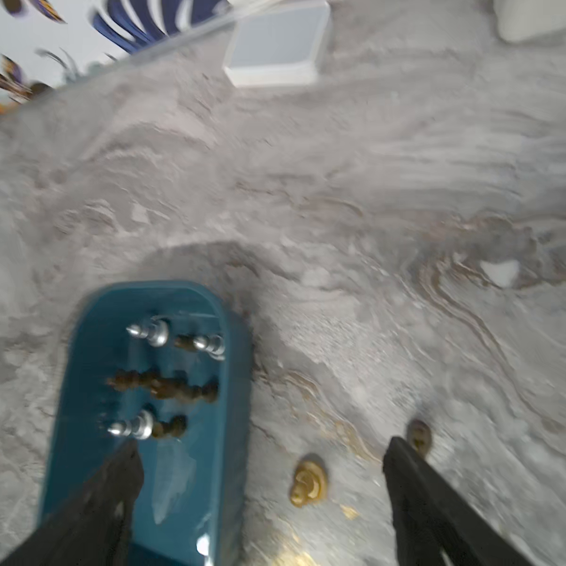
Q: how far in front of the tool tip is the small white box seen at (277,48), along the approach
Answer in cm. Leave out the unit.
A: 32.9
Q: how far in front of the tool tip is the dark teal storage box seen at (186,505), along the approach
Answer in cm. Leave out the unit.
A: 9.6
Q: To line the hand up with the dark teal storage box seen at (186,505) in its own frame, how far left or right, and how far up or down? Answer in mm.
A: left: 68, down: 194
